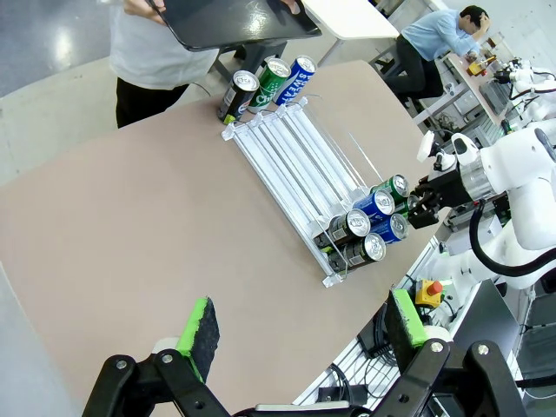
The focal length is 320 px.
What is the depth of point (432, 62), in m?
2.235
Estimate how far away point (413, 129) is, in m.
0.992
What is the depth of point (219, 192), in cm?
57.8
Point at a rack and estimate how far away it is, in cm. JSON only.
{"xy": [300, 162], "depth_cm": 68.4}
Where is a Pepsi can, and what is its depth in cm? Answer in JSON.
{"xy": [379, 206], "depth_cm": 55.6}
